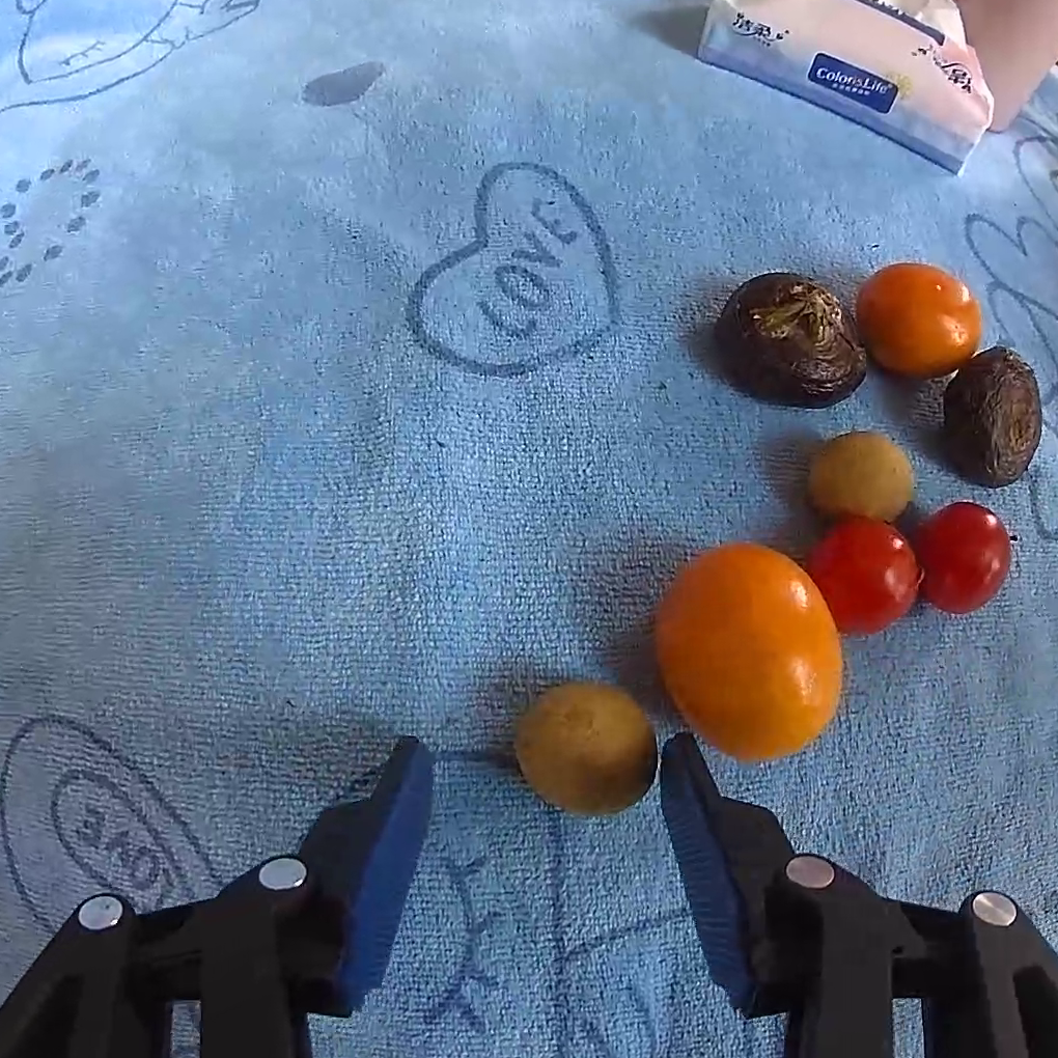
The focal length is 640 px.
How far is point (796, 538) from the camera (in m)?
0.149
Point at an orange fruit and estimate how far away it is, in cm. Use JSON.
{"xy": [745, 631], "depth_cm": 11.3}
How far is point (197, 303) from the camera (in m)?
0.151
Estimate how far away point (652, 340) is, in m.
0.160
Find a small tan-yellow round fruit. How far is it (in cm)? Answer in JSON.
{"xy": [583, 744], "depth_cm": 11.3}
